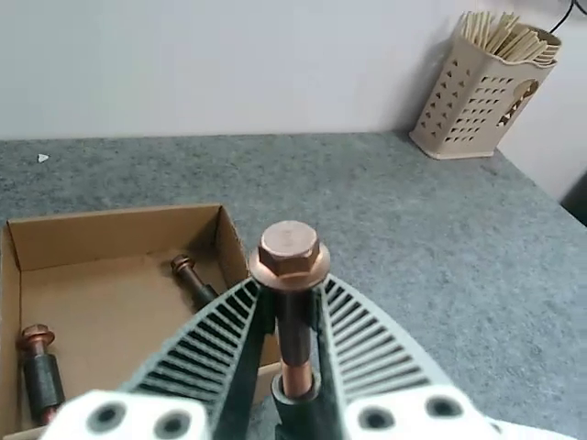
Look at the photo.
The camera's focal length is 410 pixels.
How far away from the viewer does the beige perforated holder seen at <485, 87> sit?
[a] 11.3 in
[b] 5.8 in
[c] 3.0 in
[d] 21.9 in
[d]
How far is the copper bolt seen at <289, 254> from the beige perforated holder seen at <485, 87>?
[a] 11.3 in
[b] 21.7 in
[b]
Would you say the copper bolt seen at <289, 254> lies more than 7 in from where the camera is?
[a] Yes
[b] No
[b]
